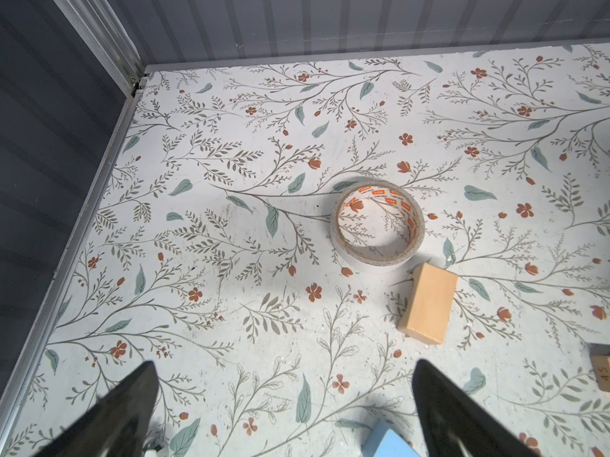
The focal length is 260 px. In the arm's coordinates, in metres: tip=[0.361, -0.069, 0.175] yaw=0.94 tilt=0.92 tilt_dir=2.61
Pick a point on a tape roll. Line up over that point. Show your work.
Tape roll: pixel (376, 221)
Spot straight below the gripper: (305, 368)
Error right in the picture ≈ 0.085 m
Error up in the picture ≈ 0.135 m
Picture right, in the arm's axes = (cos(yaw), sin(yaw)) = (cos(0.94), sin(0.94)) = (0.590, 0.808)
Picture up, in the arm's axes = (-sin(yaw), cos(yaw)) = (-0.808, 0.590)
Move = error right × picture right + error up × picture up = 0.085 × (0.590, 0.808) + 0.135 × (-0.808, 0.590) = (-0.059, 0.148) m
New position = tip + move = (0.361, -0.069) + (-0.059, 0.148) = (0.302, 0.079) m
Length of the move = √((-0.059)² + 0.148²) = 0.159 m
Lined up before the move (within 0.02 m)? 0.159 ≥ 0.02, so no
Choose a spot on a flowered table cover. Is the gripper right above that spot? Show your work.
Flowered table cover: pixel (214, 286)
Spot straight below the gripper: (305, 368)
Error right in the picture ≈ -0.096 m
Error up in the picture ≈ 0.074 m
Picture right, in the arm's axes = (cos(yaw), sin(yaw)) = (cos(0.94), sin(0.94)) = (0.590, 0.808)
Picture up, in the arm's axes = (-sin(yaw), cos(yaw)) = (-0.808, 0.590)
Move = error right × picture right + error up × picture up = -0.096 × (0.590, 0.808) + 0.074 × (-0.808, 0.590) = (-0.116, -0.034) m
New position = tip + move = (0.361, -0.069) + (-0.116, -0.034) = (0.245, -0.103) m
Length of the move = √((-0.116)² + (-0.034)²) = 0.121 m
Lined up (within 0.02 m)? 0.121 ≥ 0.02, so no
